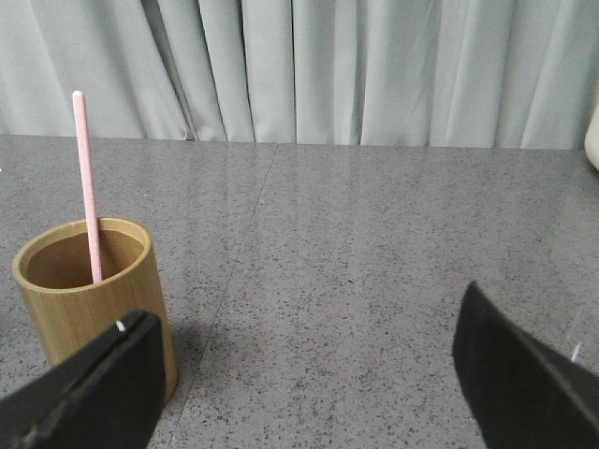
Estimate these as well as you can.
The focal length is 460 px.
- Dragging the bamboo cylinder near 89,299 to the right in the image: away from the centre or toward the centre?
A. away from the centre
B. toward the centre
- B
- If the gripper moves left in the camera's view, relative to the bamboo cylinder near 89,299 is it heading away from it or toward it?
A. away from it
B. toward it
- B
